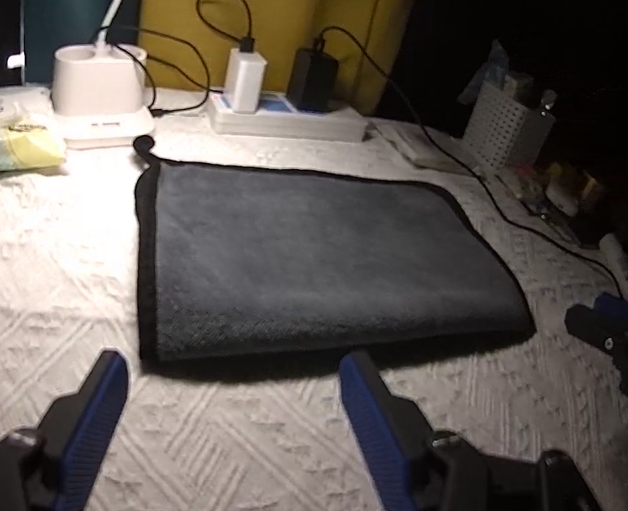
Prompt: Need depth of the lamp at (100, 95) from the camera.
Response: 33.3 cm

Prompt: Give me the depth of the spot at (195, 16).
Response: 38.6 cm

Prompt: what is distance of the spot at (425, 82) to the camera
Response: 56.3 cm

